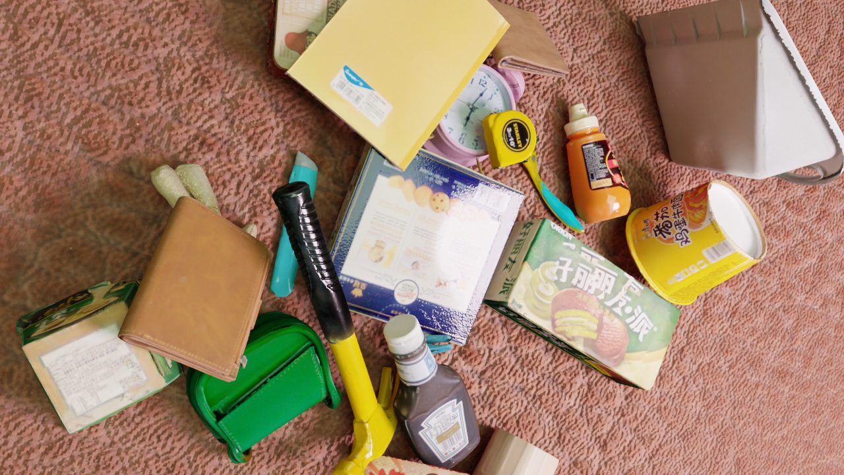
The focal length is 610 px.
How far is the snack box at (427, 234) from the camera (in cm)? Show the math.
Edge pixels: (446, 159), (382, 321)
Actual span across the view: about 18.6 cm
Span in pixels = sqrt((446 - 382)^2 + (321 - 159)^2) = 174 px
Distance from the camera = focal length * actual span / span in pixels = 610 * 18.6 / 174 = 65.2 cm
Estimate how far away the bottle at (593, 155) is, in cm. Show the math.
Edge pixels: (578, 102), (607, 220)
Actual span across the view: about 15.0 cm
Span in pixels = sqrt((607 - 578)^2 + (220 - 102)^2) = 122 px
Distance from the camera = focal length * actual span / span in pixels = 610 * 15.0 / 122 = 75.0 cm
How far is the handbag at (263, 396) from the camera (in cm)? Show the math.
Edge pixels: (200, 419), (323, 345)
Actual span across the view: about 14.0 cm
Span in pixels = sqrt((323 - 200)^2 + (419 - 345)^2) = 144 px
Distance from the camera = focal length * actual span / span in pixels = 610 * 14.0 / 144 = 59.3 cm
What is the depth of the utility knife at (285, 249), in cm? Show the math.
Edge pixels: (308, 157), (278, 296)
Actual span across the view: about 14.8 cm
Span in pixels = sqrt((308 - 278)^2 + (296 - 157)^2) = 142 px
Distance from the camera = focal length * actual span / span in pixels = 610 * 14.8 / 142 = 63.6 cm
